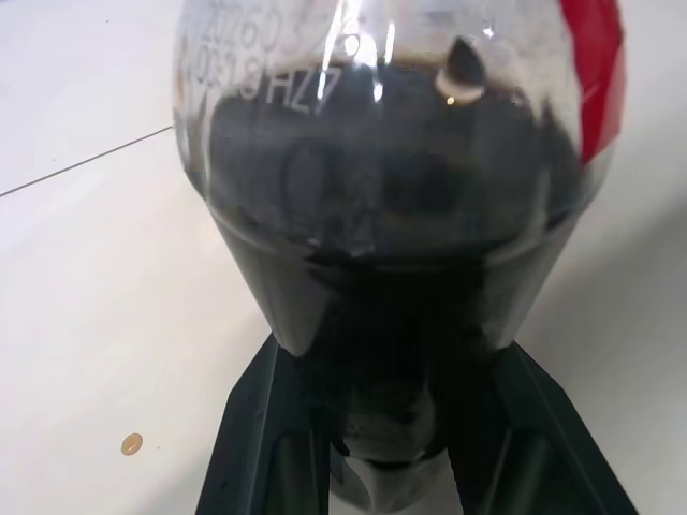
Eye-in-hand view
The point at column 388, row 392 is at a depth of 64 mm.
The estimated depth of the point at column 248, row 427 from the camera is 61 mm.
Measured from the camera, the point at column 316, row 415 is 66 mm away.
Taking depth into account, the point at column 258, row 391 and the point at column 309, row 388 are 8 mm apart.
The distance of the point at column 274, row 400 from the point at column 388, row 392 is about 17 mm.
